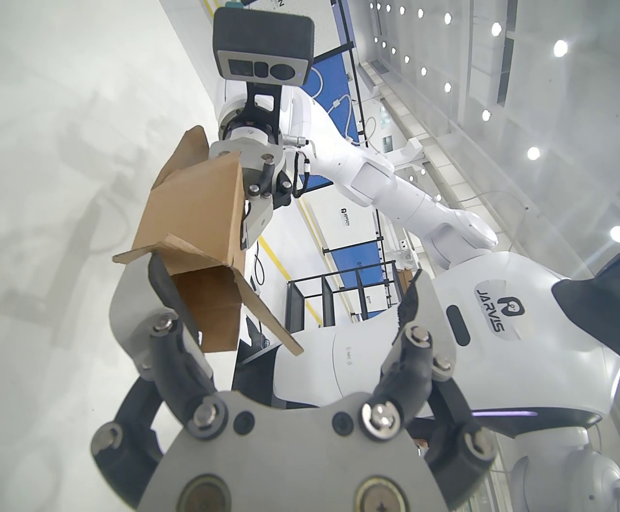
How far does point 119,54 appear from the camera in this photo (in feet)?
1.01

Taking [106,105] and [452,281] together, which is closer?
[106,105]

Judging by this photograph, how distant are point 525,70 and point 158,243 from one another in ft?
16.23

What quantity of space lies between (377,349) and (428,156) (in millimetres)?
5807

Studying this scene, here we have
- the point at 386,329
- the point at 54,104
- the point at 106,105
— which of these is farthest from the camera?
the point at 386,329

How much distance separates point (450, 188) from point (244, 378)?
5.35 m

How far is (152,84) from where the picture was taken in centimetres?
36.9

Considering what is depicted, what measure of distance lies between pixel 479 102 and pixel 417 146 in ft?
4.39

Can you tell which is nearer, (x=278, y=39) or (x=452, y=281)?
(x=278, y=39)

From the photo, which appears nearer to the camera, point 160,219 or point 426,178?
point 160,219

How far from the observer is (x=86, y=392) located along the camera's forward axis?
0.20m

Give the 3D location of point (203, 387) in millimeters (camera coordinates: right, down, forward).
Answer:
(-28, 38, 69)

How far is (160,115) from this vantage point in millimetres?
377

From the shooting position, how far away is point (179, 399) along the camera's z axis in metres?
0.06

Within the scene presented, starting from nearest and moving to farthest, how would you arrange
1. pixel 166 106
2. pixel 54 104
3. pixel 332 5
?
pixel 54 104 < pixel 166 106 < pixel 332 5

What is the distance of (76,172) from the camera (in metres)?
0.24

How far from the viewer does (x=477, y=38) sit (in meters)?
3.32

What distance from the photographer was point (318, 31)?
2.13 meters

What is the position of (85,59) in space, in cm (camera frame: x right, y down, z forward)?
(-26.3, -24.9, 25.6)

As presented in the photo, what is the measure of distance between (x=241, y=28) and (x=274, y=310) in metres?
1.98

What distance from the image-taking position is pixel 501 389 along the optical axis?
0.30 metres

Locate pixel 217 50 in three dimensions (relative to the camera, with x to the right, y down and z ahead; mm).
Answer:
(-51, -135, 142)

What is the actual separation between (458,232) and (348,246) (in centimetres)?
357.4
